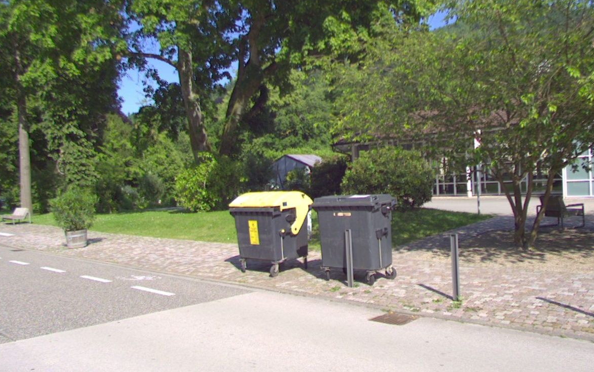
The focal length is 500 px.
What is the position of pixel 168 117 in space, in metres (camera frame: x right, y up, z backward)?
(-6.31, 3.31, -25.23)

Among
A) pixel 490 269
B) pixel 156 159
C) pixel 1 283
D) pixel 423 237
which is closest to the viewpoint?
pixel 490 269

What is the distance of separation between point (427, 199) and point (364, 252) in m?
8.80

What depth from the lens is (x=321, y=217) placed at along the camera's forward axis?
8.04 m

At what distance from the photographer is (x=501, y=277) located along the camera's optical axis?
7460 millimetres

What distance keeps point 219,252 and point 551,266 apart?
24.1 ft

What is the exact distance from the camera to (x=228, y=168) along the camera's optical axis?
20714mm

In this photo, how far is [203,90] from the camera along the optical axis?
22.8 meters

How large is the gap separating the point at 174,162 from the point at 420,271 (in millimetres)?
59193

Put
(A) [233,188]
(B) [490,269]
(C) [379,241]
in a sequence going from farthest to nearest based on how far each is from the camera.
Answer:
(A) [233,188]
(B) [490,269]
(C) [379,241]

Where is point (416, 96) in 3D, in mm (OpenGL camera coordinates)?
(2175, 1578, -9057)

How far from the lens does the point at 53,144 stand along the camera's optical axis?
176ft

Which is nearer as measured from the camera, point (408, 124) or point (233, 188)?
point (408, 124)

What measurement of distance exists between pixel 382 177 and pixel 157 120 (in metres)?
13.4

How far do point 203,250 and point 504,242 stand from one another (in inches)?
279

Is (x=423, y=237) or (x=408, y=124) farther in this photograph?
(x=423, y=237)

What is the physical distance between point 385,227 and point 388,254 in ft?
1.35

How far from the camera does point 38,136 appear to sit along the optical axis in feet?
191

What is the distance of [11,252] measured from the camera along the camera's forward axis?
15.1 m

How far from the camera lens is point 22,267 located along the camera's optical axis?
1158 centimetres

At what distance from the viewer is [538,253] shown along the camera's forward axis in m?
9.00

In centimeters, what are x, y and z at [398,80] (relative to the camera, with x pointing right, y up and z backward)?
(183, 183, -897)

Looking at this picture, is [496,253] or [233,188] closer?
[496,253]
